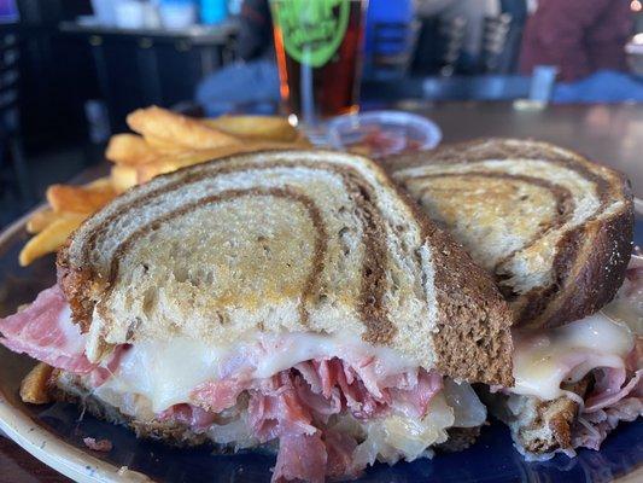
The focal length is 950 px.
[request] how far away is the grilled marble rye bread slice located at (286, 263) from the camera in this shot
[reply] That's 0.255m.
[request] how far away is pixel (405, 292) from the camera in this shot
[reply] That's 0.246m.
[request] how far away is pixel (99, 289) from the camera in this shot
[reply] That's 0.250m.
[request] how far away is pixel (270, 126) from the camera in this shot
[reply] That's 0.371m.
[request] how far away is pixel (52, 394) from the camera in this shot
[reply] That's 0.258m.
